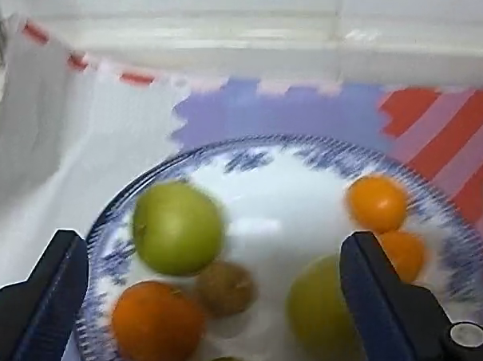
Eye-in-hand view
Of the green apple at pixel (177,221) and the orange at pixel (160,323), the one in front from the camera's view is the orange.
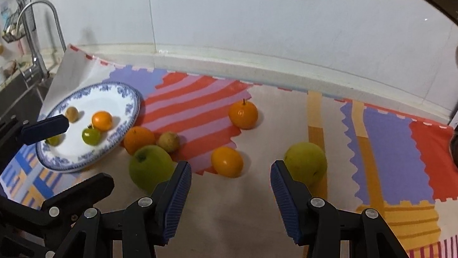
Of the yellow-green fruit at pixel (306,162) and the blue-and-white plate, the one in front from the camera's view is the yellow-green fruit.
